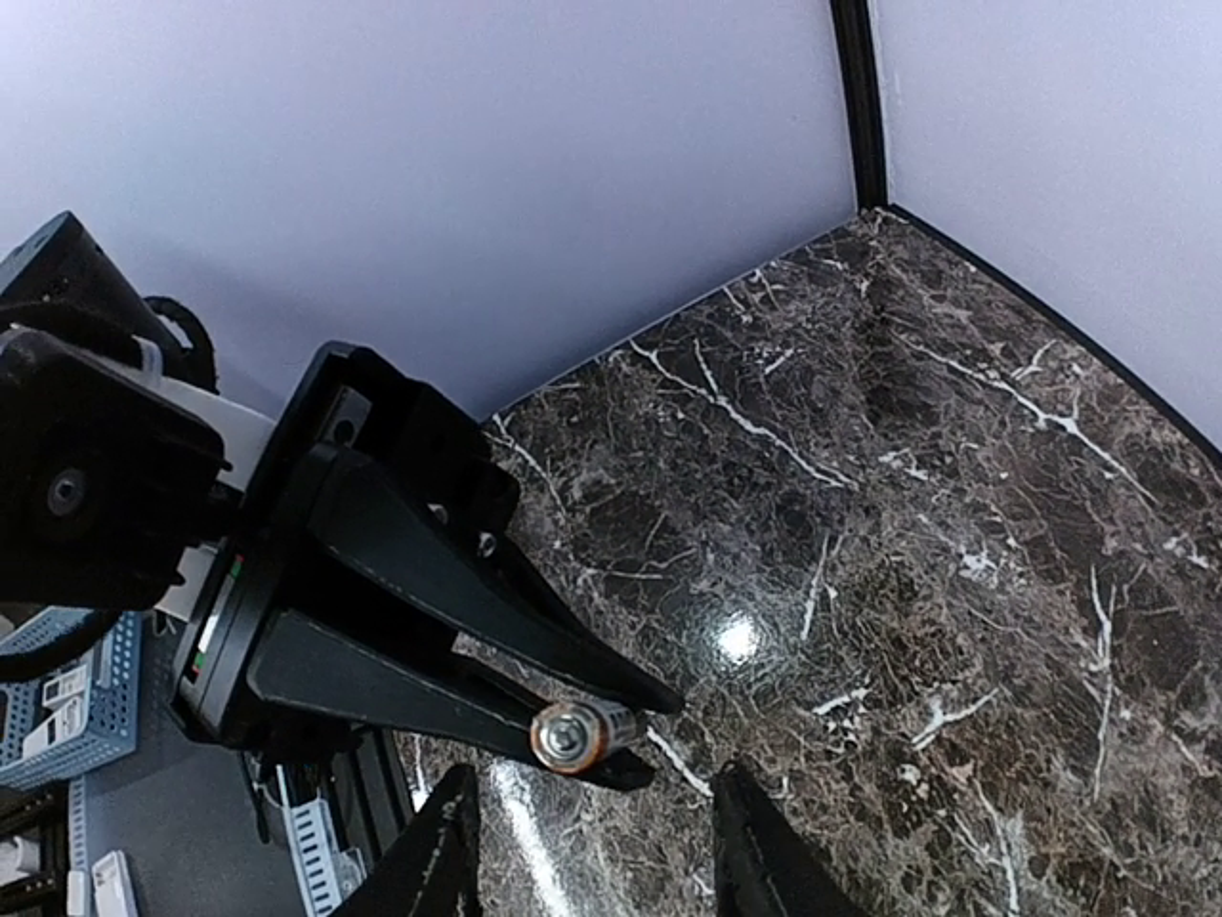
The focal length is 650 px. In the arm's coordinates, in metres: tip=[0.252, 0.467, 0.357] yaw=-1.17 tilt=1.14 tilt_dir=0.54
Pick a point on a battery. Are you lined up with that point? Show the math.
Battery: pixel (575, 734)
Where the gripper would land if it went straight down: (595, 791)
Error right in the picture ≈ 0.001 m
Error up in the picture ≈ 0.006 m
Picture right, in the arm's axes = (cos(yaw), sin(yaw)) = (cos(-1.17), sin(-1.17)) = (0.390, -0.921)
Picture up, in the arm's axes = (-sin(yaw), cos(yaw)) = (0.921, 0.390)
Move = error right × picture right + error up × picture up = 0.001 × (0.390, -0.921) + 0.006 × (0.921, 0.390) = (0.006, 0.001) m
New position = tip + move = (0.252, 0.467) + (0.006, 0.001) = (0.258, 0.468) m
Length of the move = √(0.006² + 0.001²) = 0.006 m
Lined up (within 0.02 m)? 0.006 < 0.02, so yes
